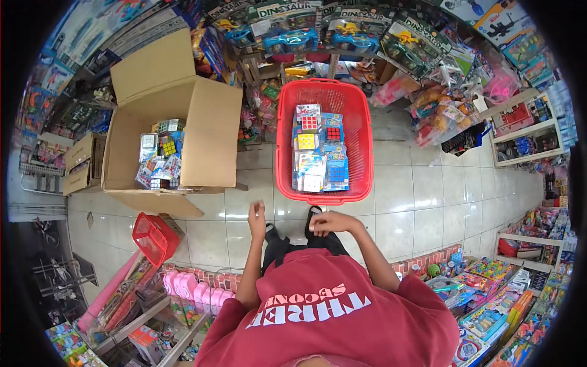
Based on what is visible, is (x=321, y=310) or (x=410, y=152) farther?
(x=410, y=152)

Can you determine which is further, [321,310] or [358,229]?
[358,229]

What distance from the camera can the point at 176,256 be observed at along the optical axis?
1.426 metres

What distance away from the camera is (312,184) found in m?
0.641

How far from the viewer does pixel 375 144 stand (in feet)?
4.705

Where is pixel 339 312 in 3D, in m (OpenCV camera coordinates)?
(0.056, 0.159, 0.200)

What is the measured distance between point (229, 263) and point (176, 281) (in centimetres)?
51.1

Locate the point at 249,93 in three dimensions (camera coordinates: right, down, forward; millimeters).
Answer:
(-285, -594, 1036)

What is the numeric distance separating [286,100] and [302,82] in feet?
0.277

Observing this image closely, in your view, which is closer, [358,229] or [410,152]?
[358,229]

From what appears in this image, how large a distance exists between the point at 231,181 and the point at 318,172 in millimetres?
299

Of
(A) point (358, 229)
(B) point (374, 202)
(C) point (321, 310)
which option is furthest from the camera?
(B) point (374, 202)

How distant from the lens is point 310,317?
200mm

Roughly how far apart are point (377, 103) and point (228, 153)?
103.8cm

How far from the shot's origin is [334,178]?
64.4 cm

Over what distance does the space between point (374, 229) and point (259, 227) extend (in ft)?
3.695

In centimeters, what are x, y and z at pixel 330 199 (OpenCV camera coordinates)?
(10.1, 3.2, 54.4)

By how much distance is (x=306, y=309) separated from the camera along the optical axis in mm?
218

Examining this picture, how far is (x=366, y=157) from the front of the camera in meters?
0.553

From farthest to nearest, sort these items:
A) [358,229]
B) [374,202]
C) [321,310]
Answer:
[374,202]
[358,229]
[321,310]

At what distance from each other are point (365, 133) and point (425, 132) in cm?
69.8

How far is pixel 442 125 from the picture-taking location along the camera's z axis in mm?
777

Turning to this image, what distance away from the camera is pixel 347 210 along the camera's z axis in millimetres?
1362
